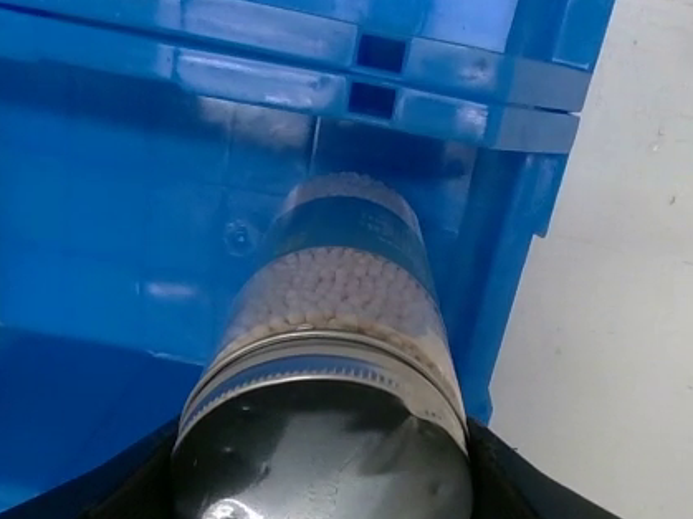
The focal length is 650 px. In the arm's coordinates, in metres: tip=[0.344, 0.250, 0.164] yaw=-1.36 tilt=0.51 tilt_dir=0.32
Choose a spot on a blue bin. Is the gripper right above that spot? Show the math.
Blue bin: at (55, 189)
Spot straight below the gripper: (328, 429)
Gap right in the image ~ -0.133 m
Gap up in the image ~ 0.034 m
Image right, in the arm's axes = (cos(yaw), sin(yaw)) = (cos(-1.36), sin(-1.36)) = (0.209, -0.978)
Image up, in the arm's axes = (-sin(yaw), cos(yaw)) = (0.978, 0.209)
Move = gap right * image right + gap up * image up = -0.133 * (0.209, -0.978) + 0.034 * (0.978, 0.209) = (0.005, 0.137) m
Goal = tip + move = (0.344, 0.250) + (0.005, 0.137) = (0.349, 0.387) m
Distance to move = sqrt(0.005**2 + 0.137**2) = 0.137 m
Lined up (within 0.02 m)? 0.137 >= 0.02, so no
